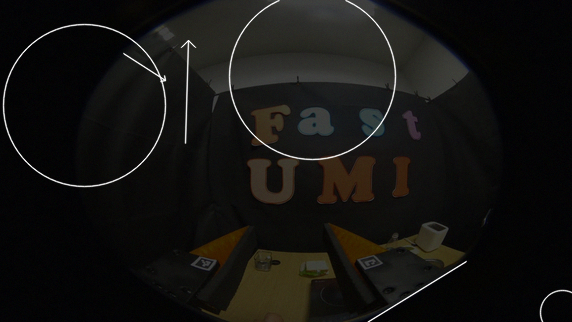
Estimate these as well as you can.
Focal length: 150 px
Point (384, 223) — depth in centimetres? 65.2
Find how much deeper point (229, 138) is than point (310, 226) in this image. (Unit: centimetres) 15.2
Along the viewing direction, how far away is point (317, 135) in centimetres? 78.4
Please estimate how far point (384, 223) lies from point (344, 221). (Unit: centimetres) 28.8
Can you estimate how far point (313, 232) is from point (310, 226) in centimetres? 4.5
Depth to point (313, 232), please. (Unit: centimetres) 70.2
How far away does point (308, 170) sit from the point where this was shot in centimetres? 75.4
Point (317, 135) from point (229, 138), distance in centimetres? 55.6
